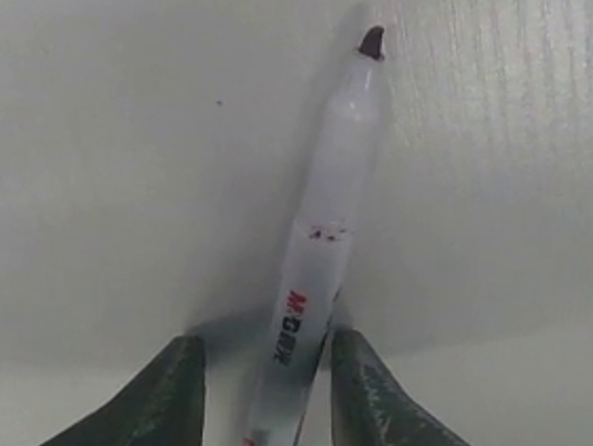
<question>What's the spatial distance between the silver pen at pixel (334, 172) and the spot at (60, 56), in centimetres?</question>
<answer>4.4 centimeters.</answer>
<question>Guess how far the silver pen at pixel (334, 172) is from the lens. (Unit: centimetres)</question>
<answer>12.8 centimeters.</answer>
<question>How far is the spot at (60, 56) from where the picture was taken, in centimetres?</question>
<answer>12.0 centimeters.</answer>
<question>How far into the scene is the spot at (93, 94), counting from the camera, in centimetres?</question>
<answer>12.3 centimeters.</answer>
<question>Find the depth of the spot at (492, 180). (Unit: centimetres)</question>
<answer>13.0 centimeters.</answer>
